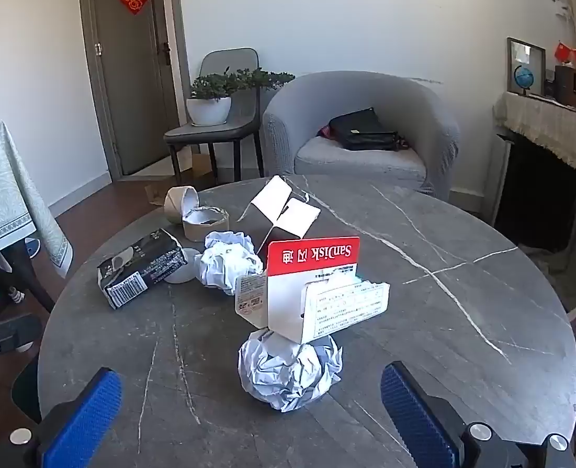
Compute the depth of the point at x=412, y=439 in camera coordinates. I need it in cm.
~8 cm
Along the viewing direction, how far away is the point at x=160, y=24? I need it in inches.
~90 in
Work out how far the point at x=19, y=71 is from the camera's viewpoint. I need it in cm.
~128 cm
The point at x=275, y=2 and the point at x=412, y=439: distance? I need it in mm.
~1835 mm
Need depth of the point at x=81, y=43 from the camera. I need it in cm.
~169 cm
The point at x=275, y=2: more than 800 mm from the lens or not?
yes
